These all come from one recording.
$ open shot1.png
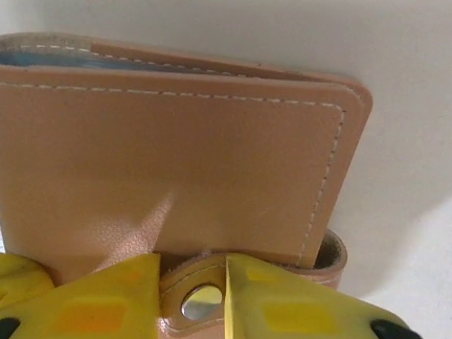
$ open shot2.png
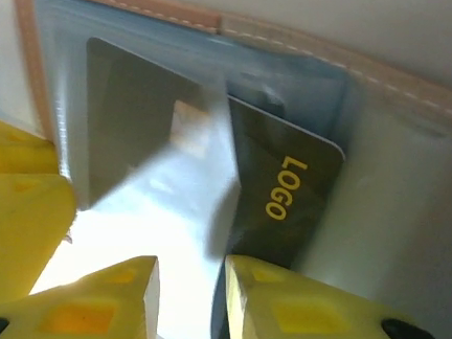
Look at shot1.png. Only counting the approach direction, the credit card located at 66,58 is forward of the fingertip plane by 10 mm.
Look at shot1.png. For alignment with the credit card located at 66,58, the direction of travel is left.
